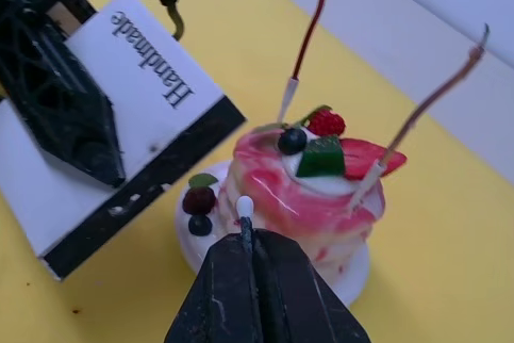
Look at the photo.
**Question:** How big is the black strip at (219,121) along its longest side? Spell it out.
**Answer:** eight centimetres

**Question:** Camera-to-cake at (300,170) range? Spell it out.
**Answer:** twenty centimetres

